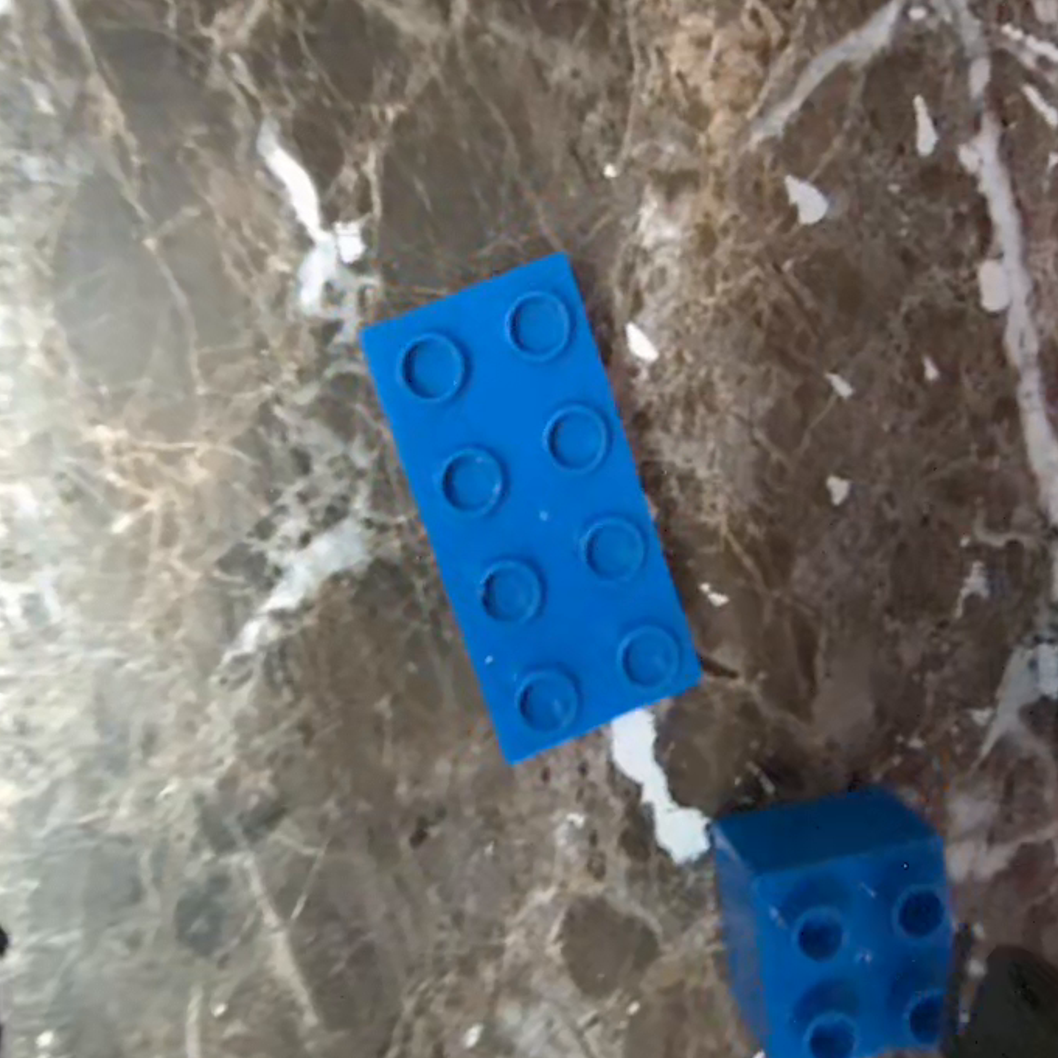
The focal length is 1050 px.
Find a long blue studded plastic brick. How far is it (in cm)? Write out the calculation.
Pixel: (491, 379)
Endpoints: (461, 293), (607, 722)
Size in pixels = √((607 − 461)² + (722 − 293)²) = 453 px
True size ≈ 6.2 cm
Distance from the camera = focal length × true size ÷ size in pixels = 1050 × 6.2 ÷ 453 = 14.4 cm
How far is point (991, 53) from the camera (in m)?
0.17
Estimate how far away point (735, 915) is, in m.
0.17
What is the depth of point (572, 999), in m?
0.18
